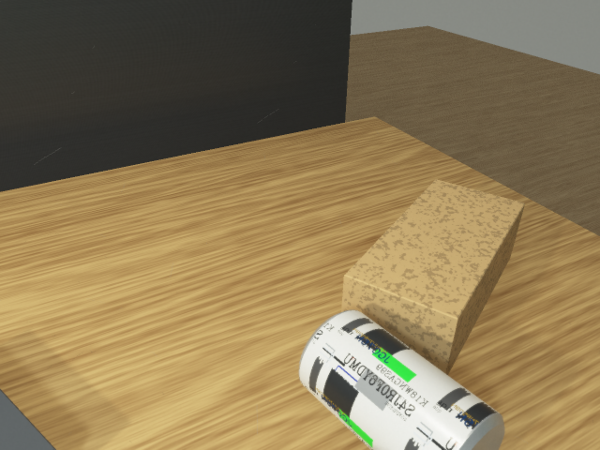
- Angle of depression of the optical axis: 32°
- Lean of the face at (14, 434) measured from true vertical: 90°
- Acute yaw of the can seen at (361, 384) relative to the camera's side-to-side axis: 50°
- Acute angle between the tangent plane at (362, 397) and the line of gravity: 34°
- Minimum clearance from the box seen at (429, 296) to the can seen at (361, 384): 0.5 inches
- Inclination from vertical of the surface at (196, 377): 90°
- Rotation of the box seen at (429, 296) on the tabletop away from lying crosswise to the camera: 57°
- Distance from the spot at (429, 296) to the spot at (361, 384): 3.6 inches
